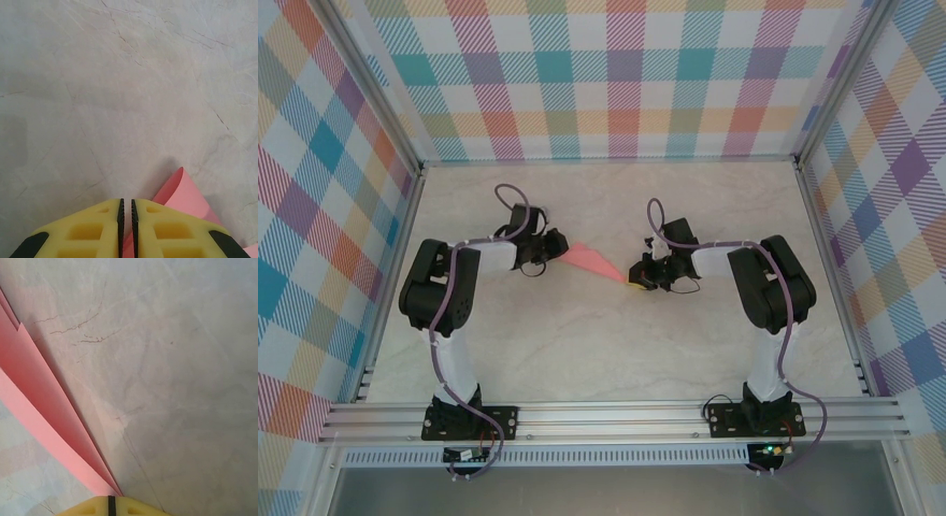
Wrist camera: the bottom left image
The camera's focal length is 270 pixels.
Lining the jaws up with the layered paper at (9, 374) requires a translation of two inches to the left and one inch up.
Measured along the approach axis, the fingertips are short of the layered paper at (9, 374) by two inches.
